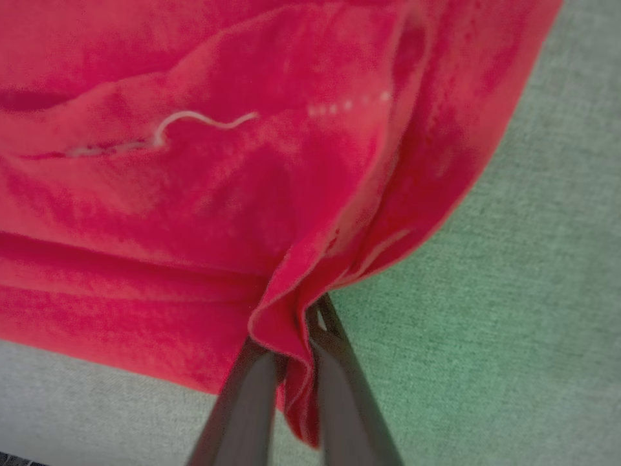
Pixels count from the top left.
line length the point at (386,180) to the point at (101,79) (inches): 3
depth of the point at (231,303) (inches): 4
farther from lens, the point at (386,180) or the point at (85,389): point at (85,389)
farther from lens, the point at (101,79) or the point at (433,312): point at (433,312)
